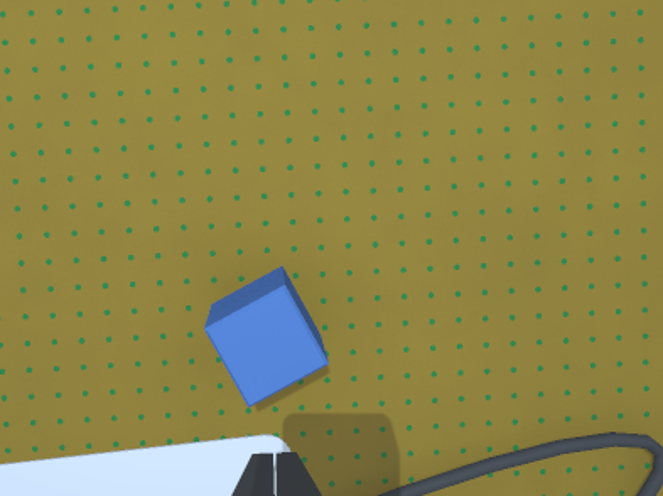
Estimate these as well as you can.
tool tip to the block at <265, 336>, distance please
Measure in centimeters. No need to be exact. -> Around 5 cm
